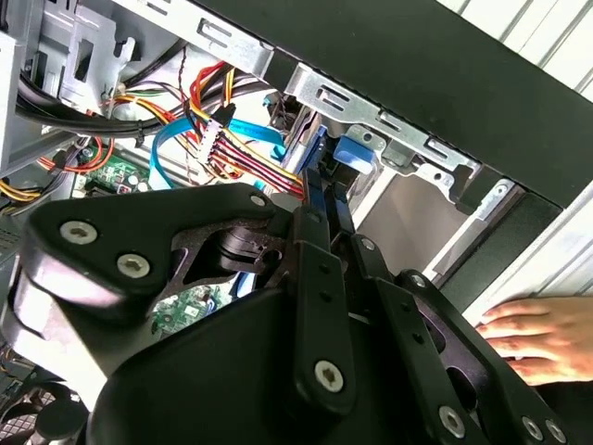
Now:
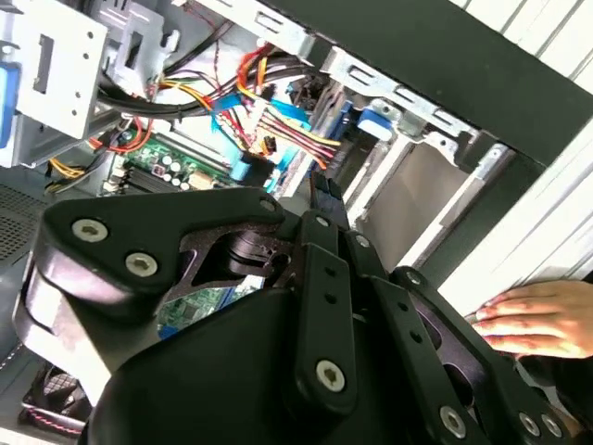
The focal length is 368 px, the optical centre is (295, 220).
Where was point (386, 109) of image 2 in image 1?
[368, 137]
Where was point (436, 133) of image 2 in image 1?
[429, 165]
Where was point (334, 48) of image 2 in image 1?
[300, 65]
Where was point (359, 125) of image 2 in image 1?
[336, 156]
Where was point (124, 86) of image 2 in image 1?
[76, 101]
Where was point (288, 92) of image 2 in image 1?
[266, 104]
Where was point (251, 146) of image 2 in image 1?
[221, 169]
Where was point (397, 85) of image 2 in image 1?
[378, 110]
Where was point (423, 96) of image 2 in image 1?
[412, 124]
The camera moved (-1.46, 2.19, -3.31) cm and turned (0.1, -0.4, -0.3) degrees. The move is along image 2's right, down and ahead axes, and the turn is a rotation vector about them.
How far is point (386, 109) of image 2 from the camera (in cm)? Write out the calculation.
In image 1: (368, 137)
Lens distortion: small
With the camera's turn undone = (368, 137) rotated by (-0.1, 0.4, 0.3) degrees = (371, 138)
Parallax in y = 138 - 109 = 29 px
Pixels from centre = 138 - 220 = -82 px
Depth = (focal length * move down - pixels from centre * move ahead) / parallax = (368 * 2.19 - (-82) * (-3.31)) / 29 = (805.92 - 271.42) / 29 = 534.5 / 29 = 18.4 cm
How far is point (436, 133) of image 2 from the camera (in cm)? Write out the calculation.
In image 1: (429, 165)
Lens distortion: small
With the camera's turn undone = (429, 165) rotated by (-0.1, 0.4, 0.3) degrees = (432, 166)
Parallax in y = 166 - 133 = 33 px
Pixels from centre = 166 - 220 = -54 px
Depth = (focal length * move down - pixels from centre * move ahead) / parallax = (368 * 2.19 - (-54) * (-3.31)) / 33 = (805.92 - 178.74) / 33 = 627.18 / 33 = 19.0 cm
